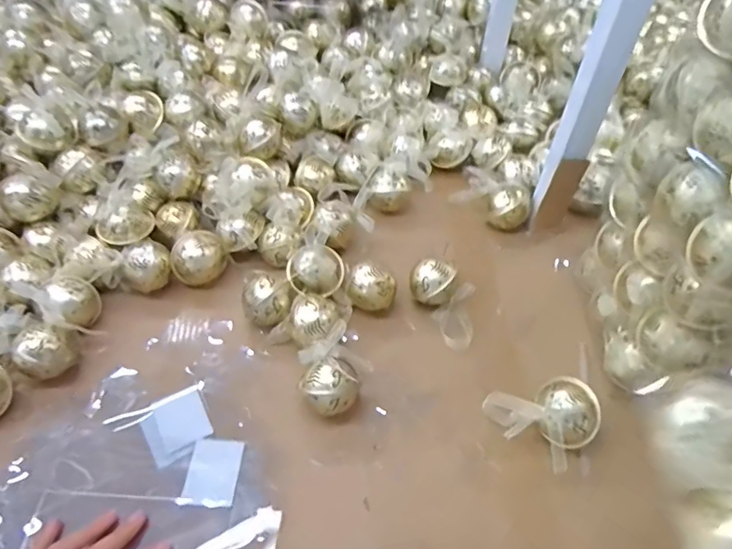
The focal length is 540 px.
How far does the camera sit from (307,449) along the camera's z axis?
19.57 inches

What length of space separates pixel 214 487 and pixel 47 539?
5.13 inches

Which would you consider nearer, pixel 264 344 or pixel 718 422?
pixel 718 422

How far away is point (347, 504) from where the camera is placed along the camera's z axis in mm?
468

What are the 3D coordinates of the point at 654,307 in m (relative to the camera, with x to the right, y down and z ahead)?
(0.259, 0.030, 0.484)

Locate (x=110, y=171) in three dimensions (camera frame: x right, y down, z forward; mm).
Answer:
(-312, -126, 654)

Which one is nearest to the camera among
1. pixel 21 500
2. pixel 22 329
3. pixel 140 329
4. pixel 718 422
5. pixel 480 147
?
pixel 718 422

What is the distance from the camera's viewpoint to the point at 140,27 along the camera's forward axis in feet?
2.458

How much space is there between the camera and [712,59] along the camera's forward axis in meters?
0.404

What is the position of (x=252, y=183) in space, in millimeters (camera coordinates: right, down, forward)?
(-135, -108, 639)

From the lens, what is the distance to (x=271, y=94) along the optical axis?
2.395 feet

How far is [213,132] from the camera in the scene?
26.82 inches

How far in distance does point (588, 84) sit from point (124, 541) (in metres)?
0.585

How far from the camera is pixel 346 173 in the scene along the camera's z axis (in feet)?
2.321

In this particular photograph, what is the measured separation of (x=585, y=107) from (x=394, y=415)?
0.362m

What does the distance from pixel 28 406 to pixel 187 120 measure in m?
0.385

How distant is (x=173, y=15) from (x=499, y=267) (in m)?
0.616

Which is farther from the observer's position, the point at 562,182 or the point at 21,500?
the point at 562,182

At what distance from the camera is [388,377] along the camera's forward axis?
550 mm

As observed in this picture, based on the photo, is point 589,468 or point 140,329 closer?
point 589,468

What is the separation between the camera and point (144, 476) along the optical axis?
48.1 centimetres

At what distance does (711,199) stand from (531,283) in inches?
10.25

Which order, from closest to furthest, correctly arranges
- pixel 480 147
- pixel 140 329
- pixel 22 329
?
pixel 22 329 < pixel 140 329 < pixel 480 147
